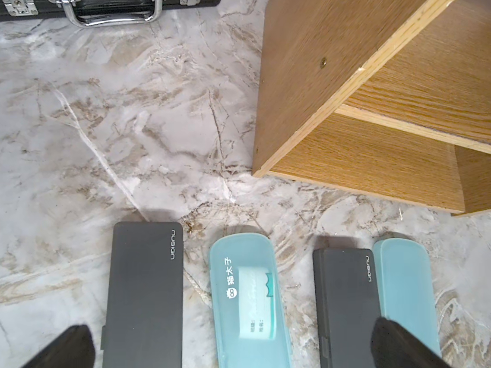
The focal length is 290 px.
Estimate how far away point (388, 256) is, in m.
0.36
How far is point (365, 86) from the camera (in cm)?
21.9
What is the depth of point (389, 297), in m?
0.34
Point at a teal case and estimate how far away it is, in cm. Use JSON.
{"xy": [251, 328], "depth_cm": 29.5}
